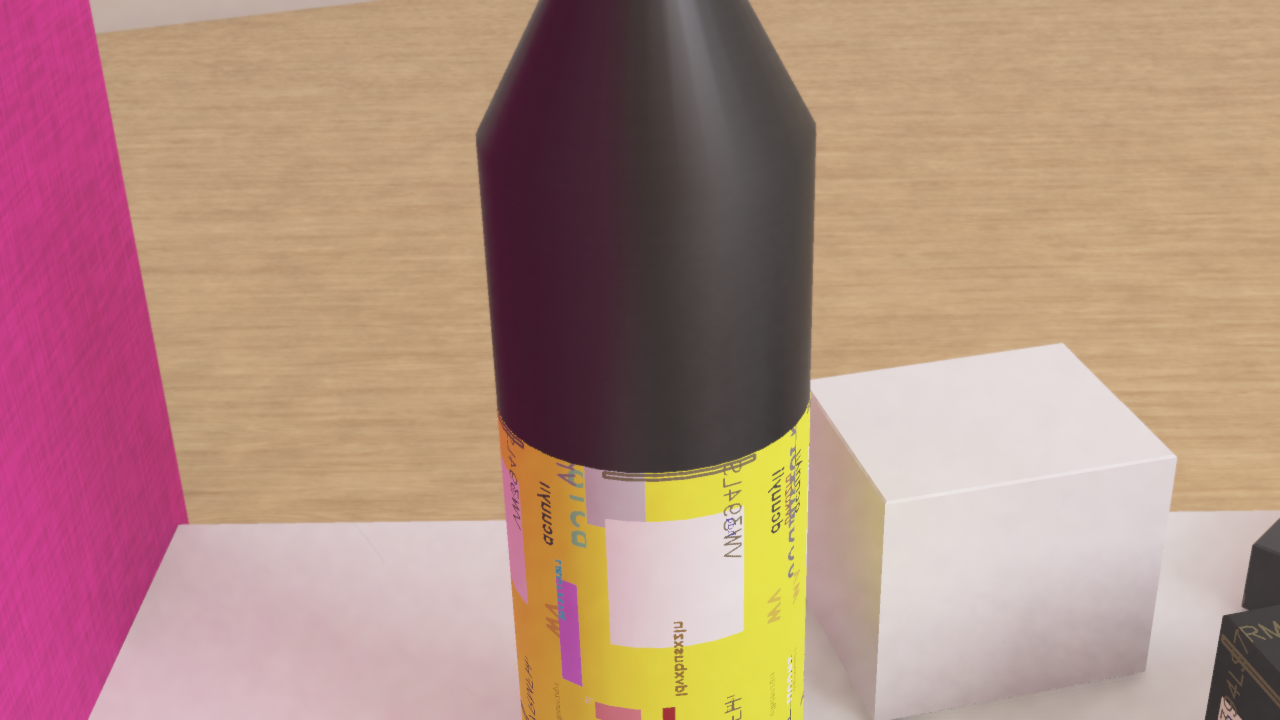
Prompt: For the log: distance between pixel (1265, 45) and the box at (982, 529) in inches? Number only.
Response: 110.7

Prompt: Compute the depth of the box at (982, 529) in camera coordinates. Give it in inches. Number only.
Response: 21.3

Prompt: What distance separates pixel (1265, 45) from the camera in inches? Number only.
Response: 120.9

